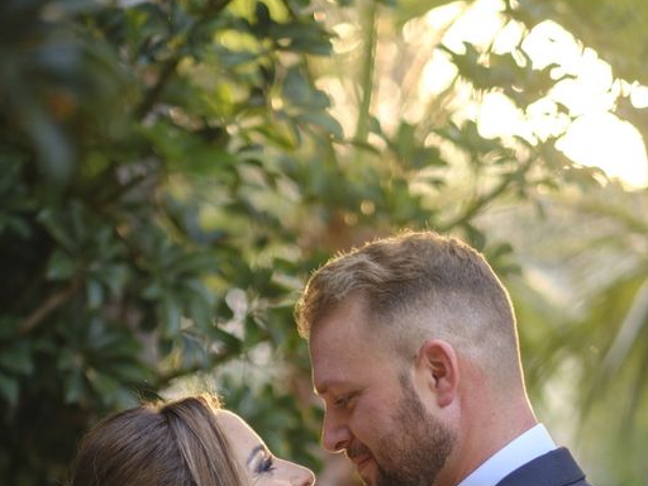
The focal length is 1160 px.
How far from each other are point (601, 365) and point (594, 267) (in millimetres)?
1424

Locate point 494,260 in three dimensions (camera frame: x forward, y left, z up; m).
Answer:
(3.81, -0.56, -0.06)

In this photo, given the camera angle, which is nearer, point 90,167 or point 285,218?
point 90,167

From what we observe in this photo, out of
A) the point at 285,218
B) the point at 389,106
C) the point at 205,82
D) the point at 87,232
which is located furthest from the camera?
the point at 389,106

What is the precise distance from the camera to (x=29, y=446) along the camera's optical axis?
3543 millimetres

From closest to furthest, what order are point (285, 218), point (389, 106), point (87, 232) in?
point (87, 232) < point (285, 218) < point (389, 106)

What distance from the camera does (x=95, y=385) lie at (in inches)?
131

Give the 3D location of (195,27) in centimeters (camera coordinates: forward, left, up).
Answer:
(319, 35, 59)

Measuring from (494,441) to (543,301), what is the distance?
6164 millimetres

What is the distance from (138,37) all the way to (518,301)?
14.7 feet

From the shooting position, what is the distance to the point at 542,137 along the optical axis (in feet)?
11.3

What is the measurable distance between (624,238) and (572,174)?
15.0ft

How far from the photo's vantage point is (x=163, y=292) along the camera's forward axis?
3.40m

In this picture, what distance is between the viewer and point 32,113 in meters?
0.77

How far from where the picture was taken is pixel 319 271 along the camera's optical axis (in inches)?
102

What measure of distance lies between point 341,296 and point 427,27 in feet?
14.9

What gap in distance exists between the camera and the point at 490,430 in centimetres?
237

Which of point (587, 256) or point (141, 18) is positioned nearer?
point (141, 18)

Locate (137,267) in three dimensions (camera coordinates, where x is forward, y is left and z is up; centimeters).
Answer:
(365, 59, -8)

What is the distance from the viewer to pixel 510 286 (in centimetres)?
753

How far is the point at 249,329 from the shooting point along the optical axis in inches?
140

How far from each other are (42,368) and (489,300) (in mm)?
1596

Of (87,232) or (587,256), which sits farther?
(587,256)
